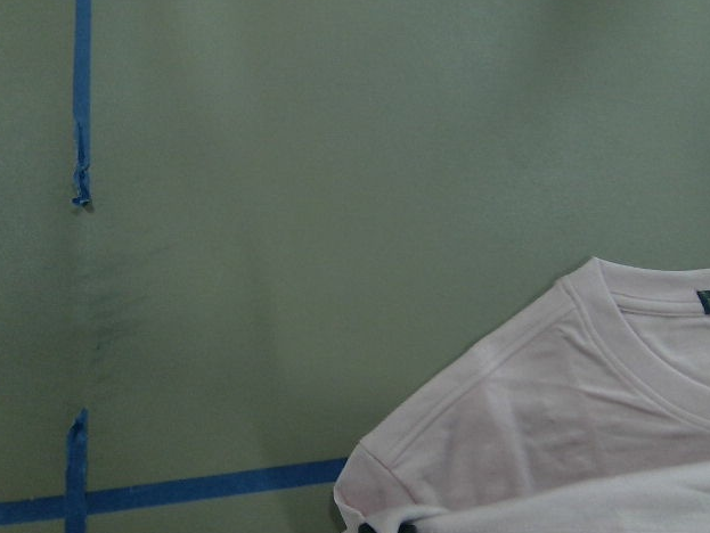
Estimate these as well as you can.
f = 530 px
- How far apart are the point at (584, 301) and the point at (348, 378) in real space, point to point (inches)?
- approx. 4.9 inches
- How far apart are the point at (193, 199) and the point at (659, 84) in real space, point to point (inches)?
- approx. 10.8 inches
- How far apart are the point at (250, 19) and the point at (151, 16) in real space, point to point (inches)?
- approx. 2.4 inches
